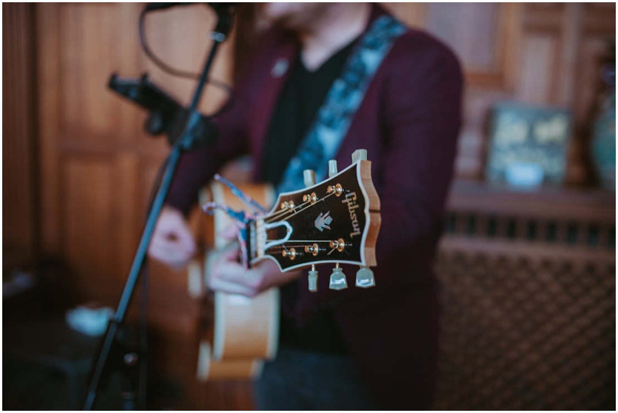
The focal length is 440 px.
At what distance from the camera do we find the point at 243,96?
3.95 ft

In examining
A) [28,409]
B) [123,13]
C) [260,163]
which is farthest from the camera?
[123,13]

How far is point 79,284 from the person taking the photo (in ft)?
7.50

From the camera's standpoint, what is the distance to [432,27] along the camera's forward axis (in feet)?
6.01

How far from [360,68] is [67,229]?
2.04 m

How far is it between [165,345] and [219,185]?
1.34 meters

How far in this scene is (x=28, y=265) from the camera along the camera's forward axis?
2.25m

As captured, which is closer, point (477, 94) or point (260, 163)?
point (260, 163)

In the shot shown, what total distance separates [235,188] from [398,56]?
1.41 ft

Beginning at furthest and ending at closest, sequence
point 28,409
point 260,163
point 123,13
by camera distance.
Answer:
point 123,13, point 28,409, point 260,163

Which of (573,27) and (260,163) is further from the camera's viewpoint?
(573,27)

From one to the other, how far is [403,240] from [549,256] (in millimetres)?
1354

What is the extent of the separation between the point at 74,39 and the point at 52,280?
48.1 inches

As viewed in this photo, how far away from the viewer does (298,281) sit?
27.3 inches

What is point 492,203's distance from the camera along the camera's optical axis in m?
1.64

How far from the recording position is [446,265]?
180 centimetres

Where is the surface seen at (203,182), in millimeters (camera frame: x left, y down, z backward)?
(277, -63, -1152)

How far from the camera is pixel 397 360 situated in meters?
0.83

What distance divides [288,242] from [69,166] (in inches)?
84.0

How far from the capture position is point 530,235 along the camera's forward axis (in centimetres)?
174

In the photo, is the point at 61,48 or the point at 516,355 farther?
the point at 61,48

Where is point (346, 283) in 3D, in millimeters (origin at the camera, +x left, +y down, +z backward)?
(-38, 78, -447)

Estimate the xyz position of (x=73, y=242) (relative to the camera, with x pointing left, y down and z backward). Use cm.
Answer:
(123, 19, -229)
